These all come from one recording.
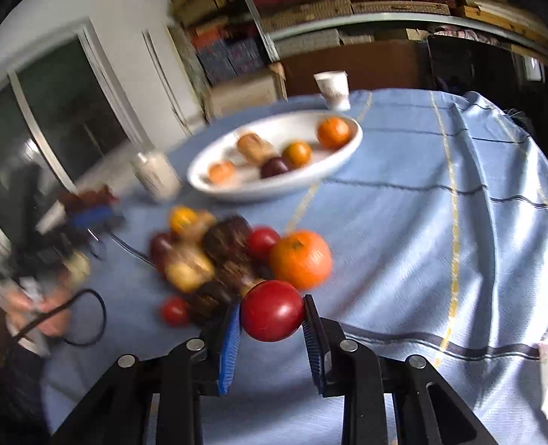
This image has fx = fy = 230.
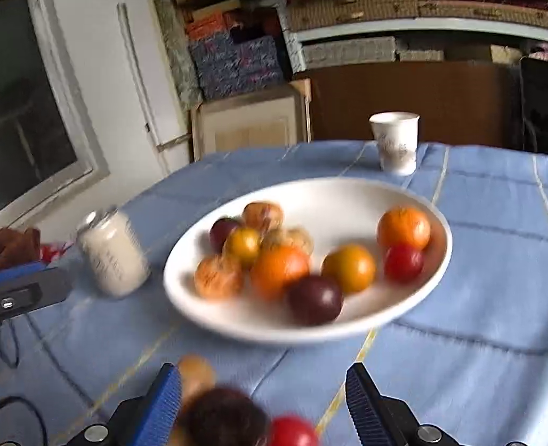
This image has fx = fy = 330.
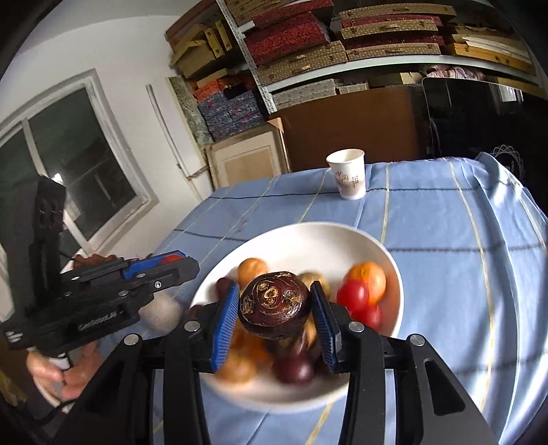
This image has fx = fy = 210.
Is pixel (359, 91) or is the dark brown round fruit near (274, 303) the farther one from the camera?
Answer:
pixel (359, 91)
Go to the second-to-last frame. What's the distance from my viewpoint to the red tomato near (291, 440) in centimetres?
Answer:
13.5 centimetres
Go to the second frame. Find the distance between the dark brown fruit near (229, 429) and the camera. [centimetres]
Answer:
13.0 centimetres
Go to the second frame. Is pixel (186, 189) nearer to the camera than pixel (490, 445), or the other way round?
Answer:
pixel (490, 445)
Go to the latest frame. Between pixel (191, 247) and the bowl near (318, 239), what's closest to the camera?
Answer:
the bowl near (318, 239)
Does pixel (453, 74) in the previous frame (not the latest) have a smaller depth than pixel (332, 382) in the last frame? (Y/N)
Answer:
N
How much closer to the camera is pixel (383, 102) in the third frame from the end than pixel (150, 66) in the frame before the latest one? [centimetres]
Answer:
101.4 centimetres
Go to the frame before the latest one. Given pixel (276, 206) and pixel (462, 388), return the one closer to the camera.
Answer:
pixel (462, 388)
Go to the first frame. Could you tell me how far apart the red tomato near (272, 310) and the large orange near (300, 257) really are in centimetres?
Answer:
5.5 centimetres
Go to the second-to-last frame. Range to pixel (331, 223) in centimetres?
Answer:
35.9 centimetres
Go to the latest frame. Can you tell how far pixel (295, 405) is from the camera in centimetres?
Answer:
12.6 centimetres
